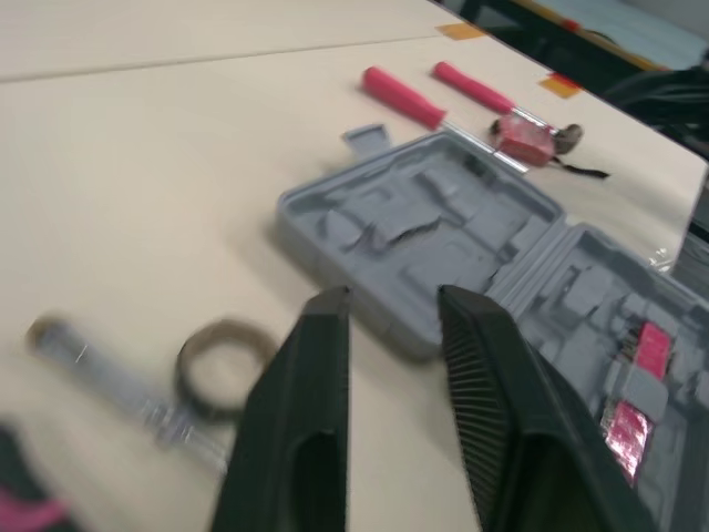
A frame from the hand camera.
Could you check if the spot at pixel (526, 167) is closer to the camera than 20 cm? Answer yes or no. -> no
What depth does the camera see the spot at pixel (178, 340) at? [cm] -> 17.5
I want to know how far the spot at pixel (543, 128) is from the camera. [cm] -> 43.3
Find the depth of the spot at pixel (692, 167). [cm] -> 56.1
Find the depth of the spot at pixel (372, 350). [cm] -> 20.3
Please report the distance between the lens and the spot at pixel (400, 229). [cm] -> 25.5
Give the depth of the spot at pixel (105, 376) relative to the camera. [cm] -> 15.3
